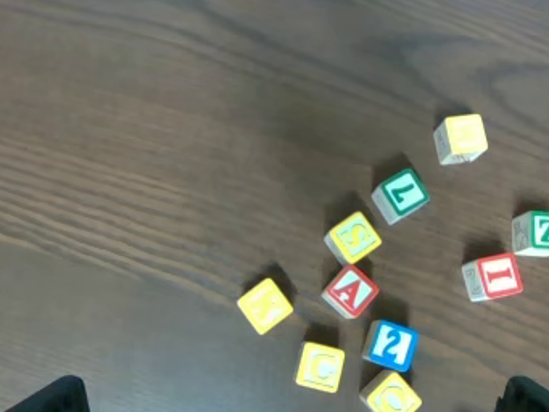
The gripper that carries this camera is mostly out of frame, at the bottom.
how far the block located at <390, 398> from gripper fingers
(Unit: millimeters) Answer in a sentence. The gap between the jaw tips and the block located at <390, 398> is about 298 millimeters.
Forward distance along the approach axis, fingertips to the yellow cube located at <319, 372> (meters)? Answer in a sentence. Only counting the approach direction, the yellow cube located at <319, 372> is forward of the fingertip plane by 0.215 meters.
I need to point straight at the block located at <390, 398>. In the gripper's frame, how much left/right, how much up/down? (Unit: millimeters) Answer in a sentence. In gripper coordinates, pointing the fingers straight at the block located at <390, 398> calls for a shift of 72 millimeters right and 202 millimeters down.
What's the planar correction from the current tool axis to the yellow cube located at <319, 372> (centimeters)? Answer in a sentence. To line the gripper up with the yellow cube located at <319, 372> in its own frame, it should move 2.2 centimeters right and 18.6 centimeters down.
